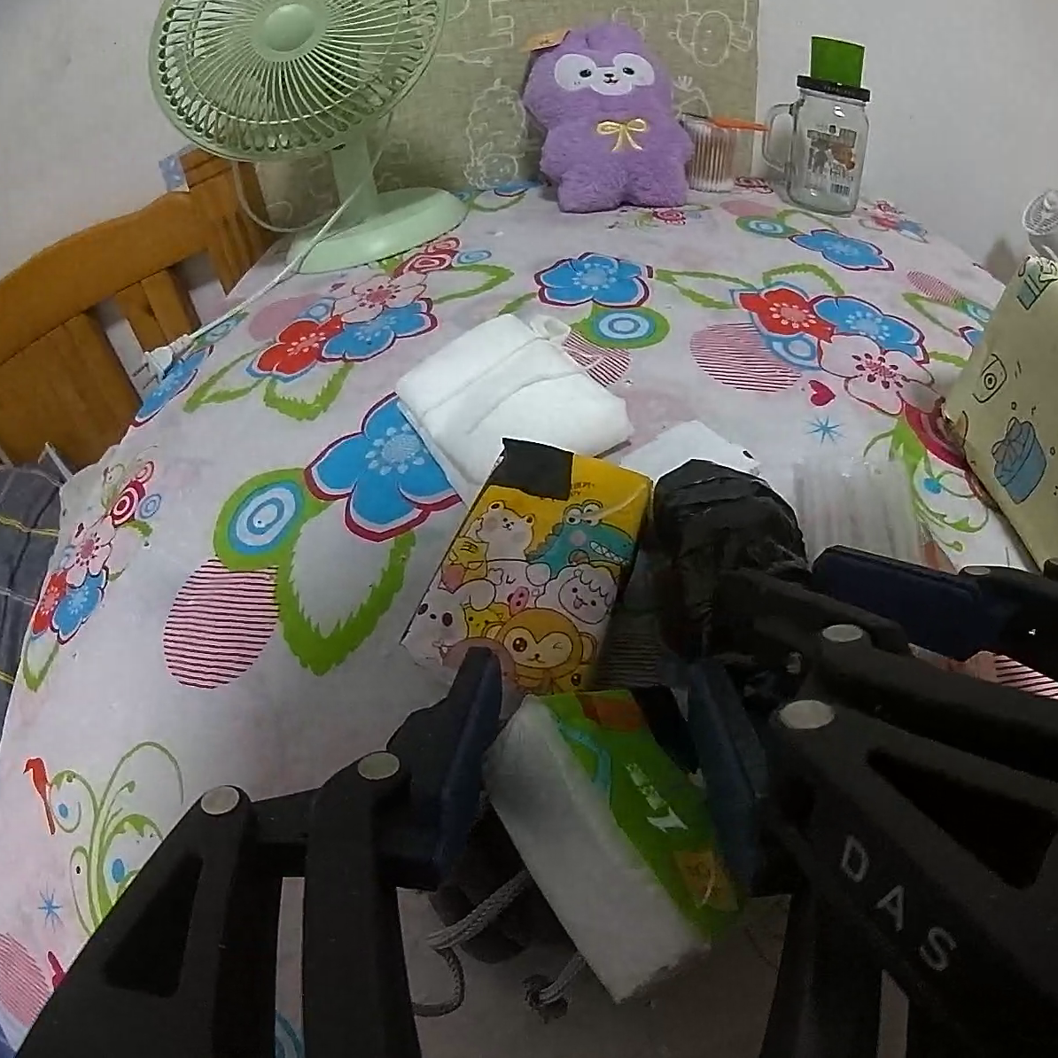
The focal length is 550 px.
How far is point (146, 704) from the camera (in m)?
0.144
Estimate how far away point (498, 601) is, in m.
0.140
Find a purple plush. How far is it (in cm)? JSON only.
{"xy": [601, 96], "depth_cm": 36.3}
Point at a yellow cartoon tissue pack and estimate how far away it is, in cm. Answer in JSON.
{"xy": [527, 584], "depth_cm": 14.2}
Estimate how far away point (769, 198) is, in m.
0.459
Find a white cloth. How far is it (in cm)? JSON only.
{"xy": [502, 379], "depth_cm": 20.8}
